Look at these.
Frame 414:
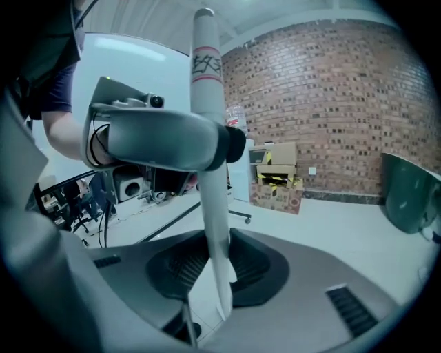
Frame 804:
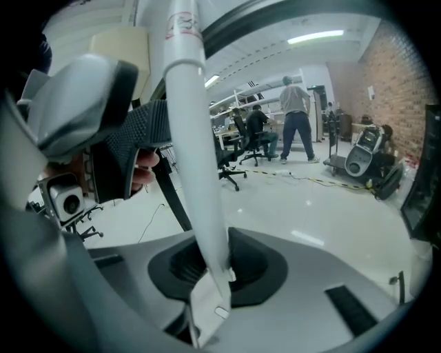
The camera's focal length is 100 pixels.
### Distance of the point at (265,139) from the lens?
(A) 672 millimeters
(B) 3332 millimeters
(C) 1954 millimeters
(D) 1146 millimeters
(C)

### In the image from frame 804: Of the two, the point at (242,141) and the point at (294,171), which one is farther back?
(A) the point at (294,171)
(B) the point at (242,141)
(B)

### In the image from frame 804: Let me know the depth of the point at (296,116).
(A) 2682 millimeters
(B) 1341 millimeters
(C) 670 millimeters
(B)

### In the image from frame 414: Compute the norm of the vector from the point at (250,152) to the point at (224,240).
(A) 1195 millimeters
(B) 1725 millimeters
(A)

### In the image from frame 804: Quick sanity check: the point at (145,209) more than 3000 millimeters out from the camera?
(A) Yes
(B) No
(B)

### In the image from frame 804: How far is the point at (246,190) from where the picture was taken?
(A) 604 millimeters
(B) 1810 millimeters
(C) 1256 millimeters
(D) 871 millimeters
(C)

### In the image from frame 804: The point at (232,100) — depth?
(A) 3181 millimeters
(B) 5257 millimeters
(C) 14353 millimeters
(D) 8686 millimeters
(A)

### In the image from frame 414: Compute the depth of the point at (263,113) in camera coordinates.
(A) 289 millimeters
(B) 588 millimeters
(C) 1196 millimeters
(C)

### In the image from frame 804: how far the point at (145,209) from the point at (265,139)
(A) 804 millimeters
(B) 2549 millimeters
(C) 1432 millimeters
(B)

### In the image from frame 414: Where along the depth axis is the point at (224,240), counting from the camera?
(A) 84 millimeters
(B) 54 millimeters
(A)

